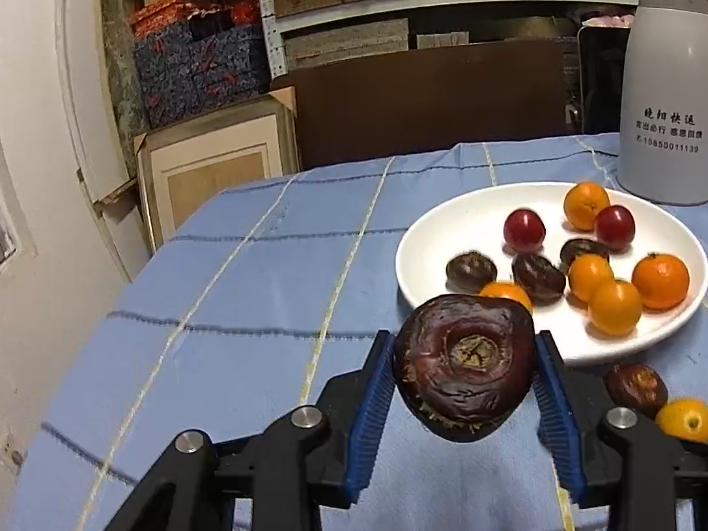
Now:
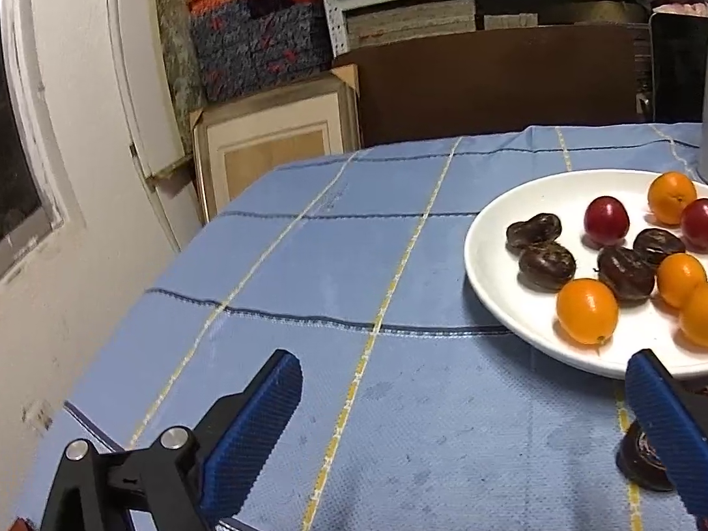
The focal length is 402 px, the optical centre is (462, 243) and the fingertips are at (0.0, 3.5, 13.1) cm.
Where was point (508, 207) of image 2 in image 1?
[436, 221]
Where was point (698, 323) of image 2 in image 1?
[602, 314]
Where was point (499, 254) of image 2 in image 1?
[428, 264]
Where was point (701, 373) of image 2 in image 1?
[604, 356]
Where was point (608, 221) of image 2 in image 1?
[524, 231]
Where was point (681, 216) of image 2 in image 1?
[594, 222]
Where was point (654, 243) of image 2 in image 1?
[578, 248]
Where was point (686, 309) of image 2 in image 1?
[592, 303]
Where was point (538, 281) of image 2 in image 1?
[465, 286]
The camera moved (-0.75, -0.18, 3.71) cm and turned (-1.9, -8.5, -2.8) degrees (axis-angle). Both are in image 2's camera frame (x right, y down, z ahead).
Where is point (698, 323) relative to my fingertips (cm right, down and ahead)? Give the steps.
Same point in image 1: (602, 314)
Lens distortion: too large to triangulate
Estimated depth ≈ 19.4 cm
Right of the camera ≈ 13.3 cm
Down from the camera ≈ 4.5 cm
Offset = (right, down, depth) - fingertips = (13.3, 4.5, 19.4) - (0.0, 3.5, 13.1) = (13.3, 1.0, 6.3) cm
Would the fingertips close on that exact spot? no
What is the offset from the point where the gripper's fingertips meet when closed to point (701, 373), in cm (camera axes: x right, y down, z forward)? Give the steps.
Same point in image 1: (604, 356)
Lens distortion: too large to triangulate
Estimated depth ≈ 16.1 cm
Right of the camera ≈ 11.6 cm
Down from the camera ≈ 6.3 cm
Offset = (right, down, depth) - fingertips = (11.6, 6.3, 16.1) - (0.0, 3.5, 13.1) = (11.6, 2.8, 3.0) cm
Would the fingertips close on that exact spot? no
